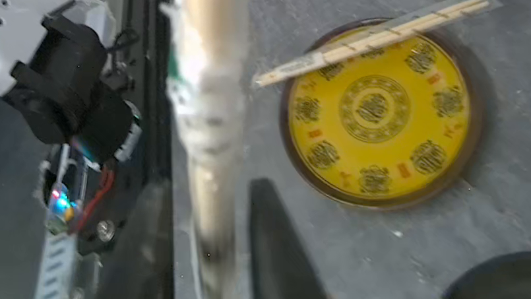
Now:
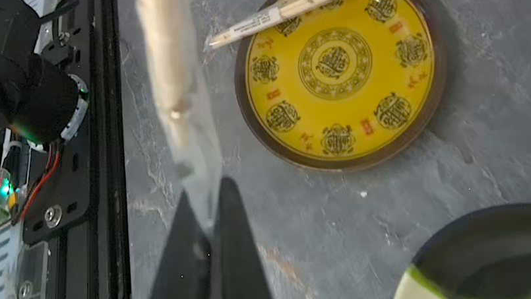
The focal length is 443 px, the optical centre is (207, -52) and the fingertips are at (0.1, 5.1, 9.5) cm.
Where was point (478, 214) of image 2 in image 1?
[507, 258]
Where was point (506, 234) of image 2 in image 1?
out of view
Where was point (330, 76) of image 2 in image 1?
[369, 121]
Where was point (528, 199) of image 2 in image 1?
out of view
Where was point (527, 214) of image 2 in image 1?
out of view
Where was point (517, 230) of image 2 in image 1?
out of view
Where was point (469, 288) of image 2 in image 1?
out of view
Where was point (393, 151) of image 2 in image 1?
[427, 194]
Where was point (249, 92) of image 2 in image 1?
[292, 130]
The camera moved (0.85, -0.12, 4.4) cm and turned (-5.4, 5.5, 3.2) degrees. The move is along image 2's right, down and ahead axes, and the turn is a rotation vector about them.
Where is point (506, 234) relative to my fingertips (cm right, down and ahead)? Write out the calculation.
Same point in image 1: out of view, so can't triangulate
Estimated depth ≈ 21.6 cm
Right of the camera ≈ 14.7 cm
Down from the camera ≈ 13.0 cm
From the fingertips = (right, down, depth) − fingertips = (14.7, 13.0, 21.6) − (0.1, 5.1, 9.5) = (14.6, 7.9, 12.1) cm
Between the fingers? no
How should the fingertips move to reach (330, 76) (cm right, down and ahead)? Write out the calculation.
Same point in image 1: (369, 121)
Lens distortion: small, but non-square pixels can throw off triangulation
Estimated depth ≈ 32.5 cm
Right of the camera ≈ 9.0 cm
Down from the camera ≈ 8.8 cm
From the fingertips = (right, down, depth) − fingertips = (9.0, 8.8, 32.5) − (0.1, 5.1, 9.5) = (8.9, 3.7, 23.0) cm
Between the fingers? no
